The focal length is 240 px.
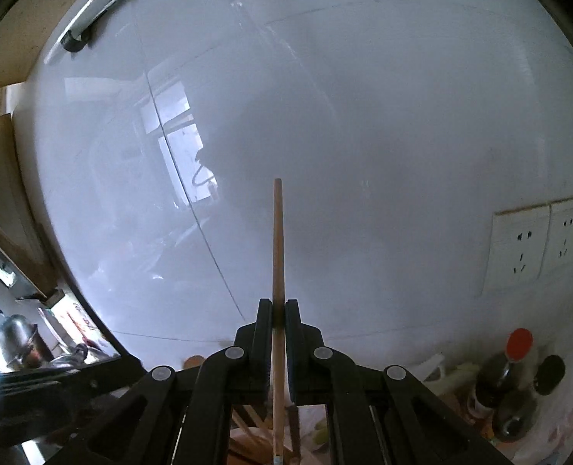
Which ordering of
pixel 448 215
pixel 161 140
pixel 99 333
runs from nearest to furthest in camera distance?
pixel 448 215 < pixel 161 140 < pixel 99 333

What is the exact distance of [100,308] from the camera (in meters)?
0.322

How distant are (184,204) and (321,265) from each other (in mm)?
130

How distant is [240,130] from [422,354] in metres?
0.282

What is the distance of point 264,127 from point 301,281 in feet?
0.421

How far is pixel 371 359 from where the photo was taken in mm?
224

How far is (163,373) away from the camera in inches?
2.45

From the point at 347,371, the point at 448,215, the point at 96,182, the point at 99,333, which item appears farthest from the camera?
the point at 99,333

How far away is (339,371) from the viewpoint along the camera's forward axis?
0.070m

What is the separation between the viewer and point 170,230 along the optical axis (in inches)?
8.34

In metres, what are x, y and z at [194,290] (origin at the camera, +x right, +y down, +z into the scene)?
(-0.098, 0.061, 0.237)

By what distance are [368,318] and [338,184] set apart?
127mm

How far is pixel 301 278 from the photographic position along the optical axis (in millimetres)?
201

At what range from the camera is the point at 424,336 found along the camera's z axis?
198 millimetres

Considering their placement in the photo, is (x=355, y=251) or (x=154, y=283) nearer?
(x=355, y=251)

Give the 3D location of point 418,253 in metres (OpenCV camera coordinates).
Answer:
(0.105, 0.015, 0.169)

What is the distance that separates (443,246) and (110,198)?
331 mm

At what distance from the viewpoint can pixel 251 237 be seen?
0.196 metres

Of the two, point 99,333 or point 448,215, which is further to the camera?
point 99,333

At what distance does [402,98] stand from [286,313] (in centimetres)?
15.2

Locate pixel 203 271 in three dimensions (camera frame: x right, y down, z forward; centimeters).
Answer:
(-8.2, 3.8, 22.3)

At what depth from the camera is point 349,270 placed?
0.188m
